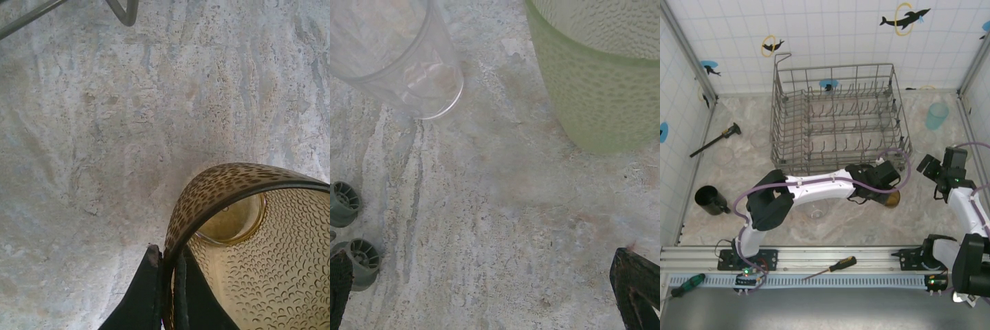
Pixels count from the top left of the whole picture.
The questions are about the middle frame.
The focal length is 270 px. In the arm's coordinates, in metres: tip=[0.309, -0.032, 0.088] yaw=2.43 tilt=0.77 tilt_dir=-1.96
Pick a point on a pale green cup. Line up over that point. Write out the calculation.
Pale green cup: at (610, 76)
Going straight down, the gripper lands at: (518, 252)
Offset right in the image ≈ 0.045 m
Offset up in the image ≈ 0.049 m
Image right, in the arm's axes = (cos(yaw), sin(yaw)) = (cos(2.43), sin(2.43)) = (-0.757, 0.653)
Image up, in the arm's axes = (-sin(yaw), cos(yaw)) = (-0.653, -0.757)
Move = offset right × image right + offset up × image up = 0.045 × (-0.757, 0.653) + 0.049 × (-0.653, -0.757) = (-0.066, -0.008) m
Target = tip + move = (0.309, -0.032) + (-0.066, -0.008) = (0.243, -0.040) m
Distance to move = √((-0.066)² + (-0.008)²) = 0.066 m
Already lined up (within 0.02 m)? 0.066 ≥ 0.02, so no
